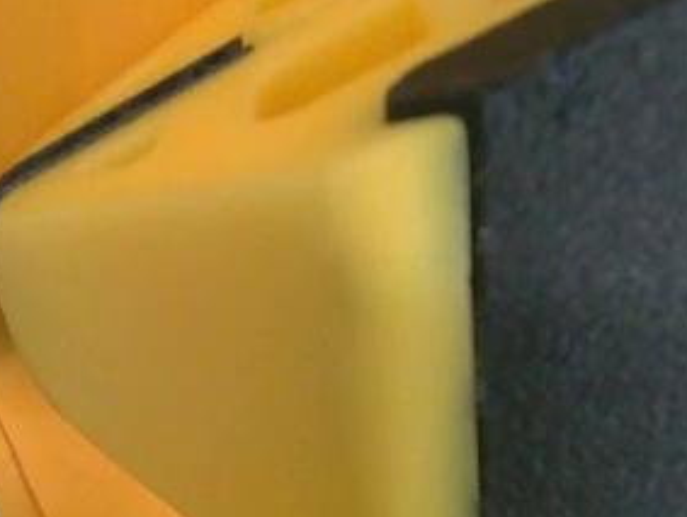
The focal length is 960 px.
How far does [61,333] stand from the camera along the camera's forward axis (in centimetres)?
6.3

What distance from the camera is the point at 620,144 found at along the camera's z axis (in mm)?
38

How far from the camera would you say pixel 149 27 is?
0.078 metres

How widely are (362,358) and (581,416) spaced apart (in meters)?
0.010

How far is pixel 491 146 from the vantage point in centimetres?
3.8

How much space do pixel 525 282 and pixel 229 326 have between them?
0.052 feet

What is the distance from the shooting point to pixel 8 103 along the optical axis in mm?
70

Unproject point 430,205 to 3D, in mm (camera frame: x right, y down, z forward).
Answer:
(3, -2, 39)

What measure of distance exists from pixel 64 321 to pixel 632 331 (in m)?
0.037

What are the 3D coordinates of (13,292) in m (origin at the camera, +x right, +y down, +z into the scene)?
(-0.023, 0.002, 0.065)

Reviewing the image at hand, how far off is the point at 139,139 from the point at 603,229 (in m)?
0.031

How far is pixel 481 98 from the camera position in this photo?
3.7 centimetres

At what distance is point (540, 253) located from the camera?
0.040 meters

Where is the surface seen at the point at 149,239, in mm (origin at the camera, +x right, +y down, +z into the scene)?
(-10, -1, 50)

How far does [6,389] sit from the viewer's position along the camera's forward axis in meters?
0.071

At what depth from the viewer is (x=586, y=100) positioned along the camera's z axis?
37mm
